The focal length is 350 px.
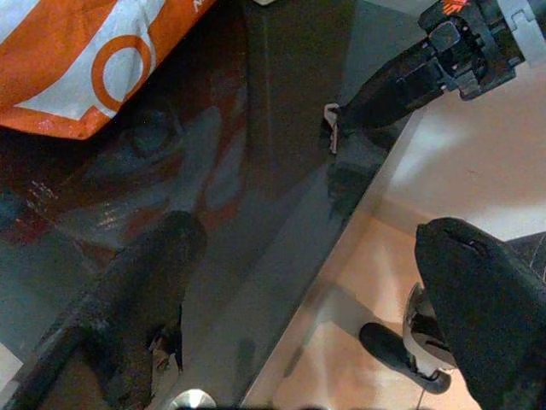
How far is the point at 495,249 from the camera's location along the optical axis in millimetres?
76

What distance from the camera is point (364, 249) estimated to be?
2.638ft

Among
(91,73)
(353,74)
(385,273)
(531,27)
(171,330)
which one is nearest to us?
(171,330)

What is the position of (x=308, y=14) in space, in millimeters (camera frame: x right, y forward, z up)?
(34, 358, 198)

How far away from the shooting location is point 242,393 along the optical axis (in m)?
0.18

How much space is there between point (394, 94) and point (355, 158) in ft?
0.18

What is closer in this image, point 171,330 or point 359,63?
point 171,330

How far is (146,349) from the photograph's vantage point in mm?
71

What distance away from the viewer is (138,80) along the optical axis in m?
0.28

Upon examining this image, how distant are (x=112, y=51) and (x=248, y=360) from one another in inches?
8.97

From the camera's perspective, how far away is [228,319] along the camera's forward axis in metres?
0.20

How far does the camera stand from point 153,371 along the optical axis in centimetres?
7.3

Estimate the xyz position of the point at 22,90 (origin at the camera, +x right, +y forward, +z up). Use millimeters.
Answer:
(-162, 222, 74)

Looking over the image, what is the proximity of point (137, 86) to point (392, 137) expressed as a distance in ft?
0.68

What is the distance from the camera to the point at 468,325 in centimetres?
7.8

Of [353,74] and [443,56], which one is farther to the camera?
[353,74]

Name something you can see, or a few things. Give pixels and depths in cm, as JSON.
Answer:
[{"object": "keys", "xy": [333, 137], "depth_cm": 26.4}]

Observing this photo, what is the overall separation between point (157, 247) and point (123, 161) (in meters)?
0.21
